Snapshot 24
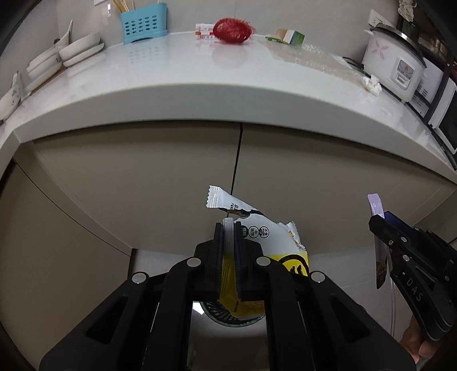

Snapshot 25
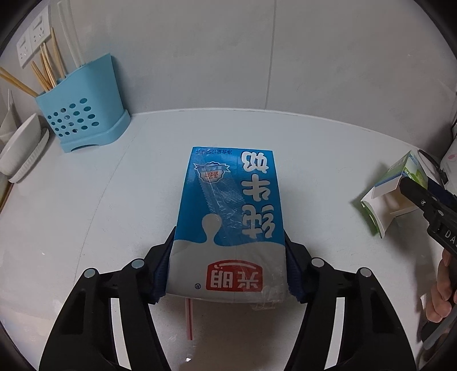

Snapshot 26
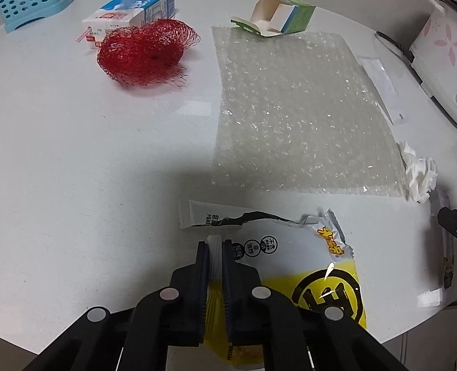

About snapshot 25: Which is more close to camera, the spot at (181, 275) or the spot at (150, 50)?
the spot at (181, 275)
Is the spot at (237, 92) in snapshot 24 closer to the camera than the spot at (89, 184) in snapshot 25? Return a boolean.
true
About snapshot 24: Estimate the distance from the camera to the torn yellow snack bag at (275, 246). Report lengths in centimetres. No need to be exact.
approximately 13 cm
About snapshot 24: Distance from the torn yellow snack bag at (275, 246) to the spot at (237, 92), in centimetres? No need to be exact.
approximately 13 cm
